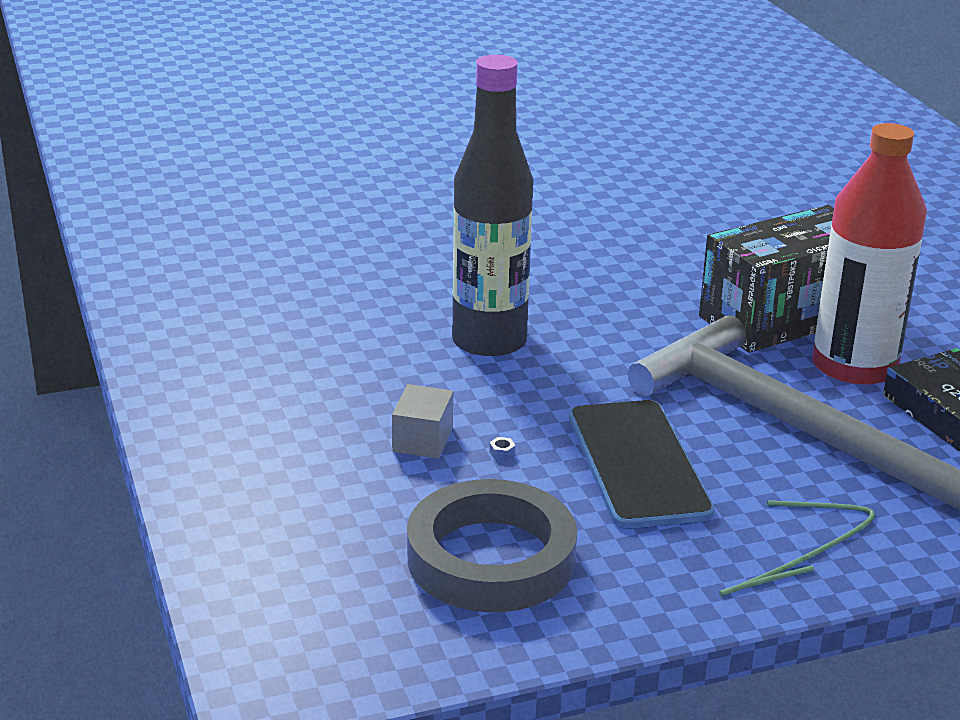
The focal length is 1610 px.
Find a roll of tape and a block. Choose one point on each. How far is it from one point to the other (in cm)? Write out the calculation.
Roll of tape: pixel (484, 579), depth ≈ 98.4 cm
Block: pixel (422, 421), depth ≈ 112.5 cm
Offset in the image plane ≈ 10.1 cm
Depth offset = 112.5 − 98.4 = 14.1 cm
Straight-line distance = √(offset in the image plane² + depth offset²) = √(10.1² + 14.1²) = 17.3 cm
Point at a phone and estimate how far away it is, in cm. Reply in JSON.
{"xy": [640, 465], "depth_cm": 112.1}
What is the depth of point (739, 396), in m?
1.201
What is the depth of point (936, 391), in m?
1.179
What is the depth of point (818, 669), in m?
2.272
